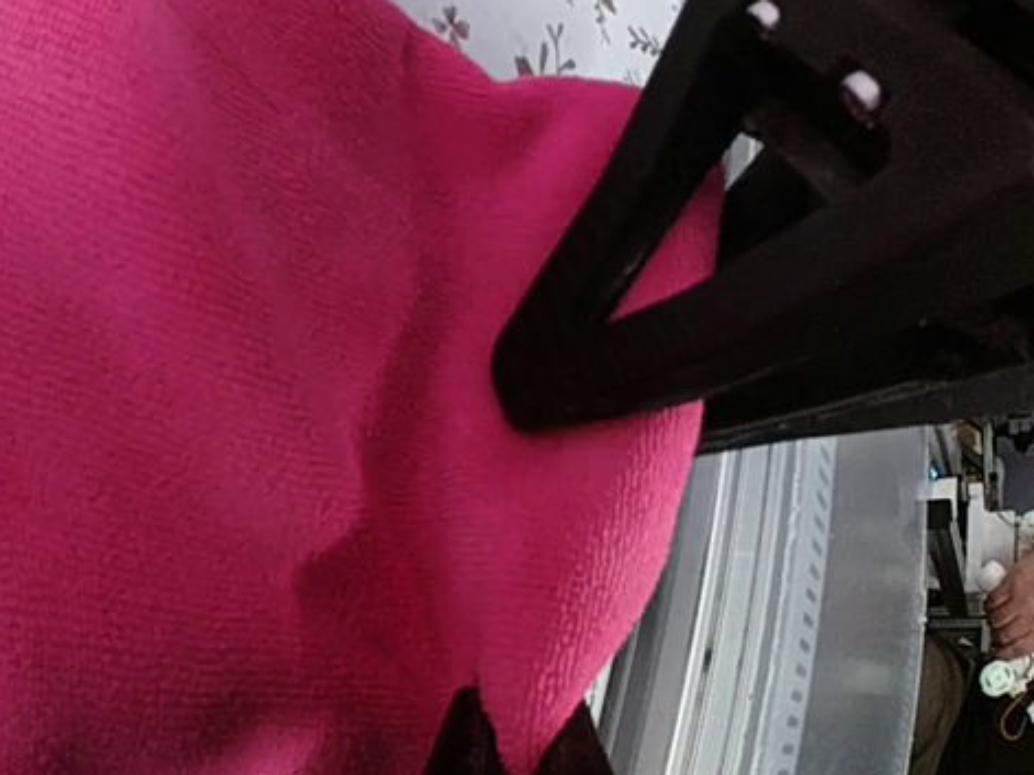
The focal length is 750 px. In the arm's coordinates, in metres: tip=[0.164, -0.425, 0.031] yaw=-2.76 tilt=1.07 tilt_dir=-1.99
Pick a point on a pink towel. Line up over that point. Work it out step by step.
Pink towel: at (187, 514)
Going straight down, the gripper lands at: (435, 698)
Offset right in the image ≈ -0.042 m
Offset up in the image ≈ 0.028 m
Image right, in the arm's axes = (cos(yaw), sin(yaw)) = (cos(-2.76), sin(-2.76)) = (-0.928, -0.372)
Image up, in the arm's axes = (-sin(yaw), cos(yaw)) = (0.372, -0.928)
Move = offset right * image right + offset up * image up = -0.042 * (-0.928, -0.372) + 0.028 * (0.372, -0.928) = (0.049, -0.010) m
Goal = tip + move = (0.164, -0.425) + (0.049, -0.010) = (0.213, -0.435) m
Distance to move = sqrt(0.049^2 + (-0.010)^2) = 0.050 m
Lined up before the move (within 0.02 m)? 0.050 >= 0.02, so no
